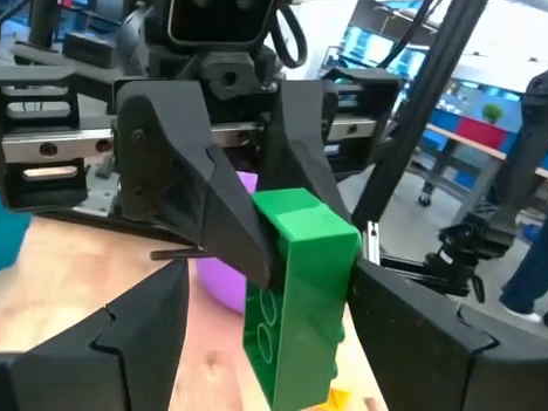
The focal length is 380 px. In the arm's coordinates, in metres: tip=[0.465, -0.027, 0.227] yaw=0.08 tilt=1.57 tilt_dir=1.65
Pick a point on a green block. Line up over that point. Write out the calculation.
Green block: at (294, 316)
Where the gripper would land: (264, 270)
Error right in the picture ≈ 0.011 m
Error up in the picture ≈ -0.007 m
Picture right, in the arm's axes = (cos(yaw), sin(yaw)) = (cos(0.08), sin(0.08)) = (0.997, 0.080)
Picture up, in the arm's axes = (-sin(yaw), cos(yaw)) = (-0.080, 0.997)
Move = error right × picture right + error up × picture up = 0.011 × (0.997, 0.080) + (-0.007) × (-0.080, 0.997) = (0.012, -0.006) m
Target = tip + move = (0.465, -0.027) + (0.012, -0.006) = (0.477, -0.033) m
Length of the move = √(0.012² + (-0.006)²) = 0.013 m
Lined up before the move (within 0.02 m)? 0.013 < 0.02, so yes
